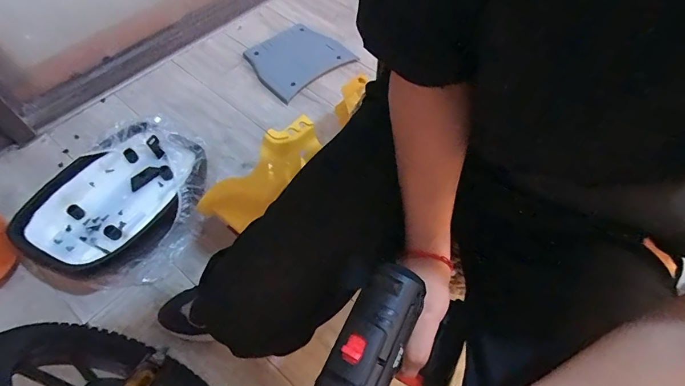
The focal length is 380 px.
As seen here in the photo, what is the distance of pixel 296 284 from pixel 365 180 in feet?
0.452

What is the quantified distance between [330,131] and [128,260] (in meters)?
0.644

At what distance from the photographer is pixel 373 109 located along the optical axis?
1.535 ft

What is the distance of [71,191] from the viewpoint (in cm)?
82.4

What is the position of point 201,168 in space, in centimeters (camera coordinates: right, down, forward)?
(-32.2, -5.5, 87.0)

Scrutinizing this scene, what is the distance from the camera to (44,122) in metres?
1.036

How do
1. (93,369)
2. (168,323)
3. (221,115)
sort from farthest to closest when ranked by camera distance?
1. (221,115)
2. (168,323)
3. (93,369)

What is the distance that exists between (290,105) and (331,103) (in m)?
0.135

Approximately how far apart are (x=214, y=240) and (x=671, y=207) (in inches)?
31.16

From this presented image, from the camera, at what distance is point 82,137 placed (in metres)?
1.039

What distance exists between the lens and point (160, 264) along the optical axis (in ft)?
2.748

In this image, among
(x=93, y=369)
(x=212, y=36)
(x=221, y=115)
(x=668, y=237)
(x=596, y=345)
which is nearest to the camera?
(x=596, y=345)

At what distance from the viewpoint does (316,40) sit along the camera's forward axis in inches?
49.26

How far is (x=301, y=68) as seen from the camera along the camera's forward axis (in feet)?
3.911

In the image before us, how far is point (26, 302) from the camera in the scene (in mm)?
768

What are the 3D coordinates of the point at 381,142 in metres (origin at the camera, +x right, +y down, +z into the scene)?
(0.045, -0.059, 0.443)

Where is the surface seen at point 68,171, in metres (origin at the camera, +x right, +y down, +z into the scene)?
(-0.592, -0.046, 0.826)

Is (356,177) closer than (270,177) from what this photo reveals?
Yes

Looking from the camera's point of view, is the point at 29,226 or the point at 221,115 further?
the point at 221,115

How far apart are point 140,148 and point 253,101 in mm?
343

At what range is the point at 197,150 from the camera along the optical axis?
0.888 metres

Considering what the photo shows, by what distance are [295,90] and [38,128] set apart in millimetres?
698

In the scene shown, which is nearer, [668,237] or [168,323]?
[668,237]
